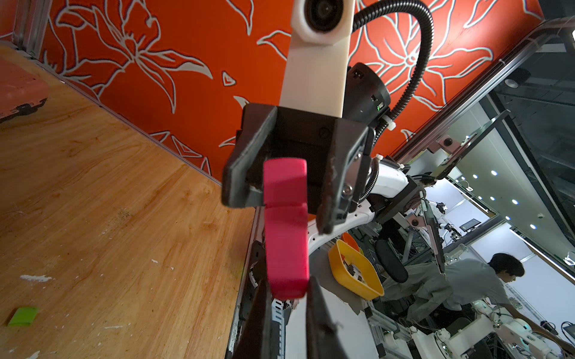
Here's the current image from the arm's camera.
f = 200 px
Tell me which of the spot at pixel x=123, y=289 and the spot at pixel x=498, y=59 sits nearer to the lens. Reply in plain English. From the camera's viewpoint, the closer of the spot at pixel x=123, y=289 and the spot at pixel x=498, y=59 is the spot at pixel x=123, y=289.
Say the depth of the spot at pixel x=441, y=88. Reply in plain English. Along the camera's viewing axis, the spot at pixel x=441, y=88 is 0.608 meters out.
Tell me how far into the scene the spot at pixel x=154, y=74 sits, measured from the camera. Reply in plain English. The camera sees the spot at pixel x=154, y=74 at a depth of 0.575 meters.
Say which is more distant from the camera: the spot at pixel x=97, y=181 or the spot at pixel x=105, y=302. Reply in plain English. Of the spot at pixel x=97, y=181 and the spot at pixel x=105, y=302, the more remote from the camera is the spot at pixel x=97, y=181.
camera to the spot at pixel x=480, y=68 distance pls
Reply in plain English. The scene depth at the spot at pixel x=480, y=68 is 0.584 meters.
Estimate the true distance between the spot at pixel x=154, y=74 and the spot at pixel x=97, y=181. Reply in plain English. The Euclidean distance from the spot at pixel x=154, y=74 to the spot at pixel x=97, y=181 measures 0.331 meters.
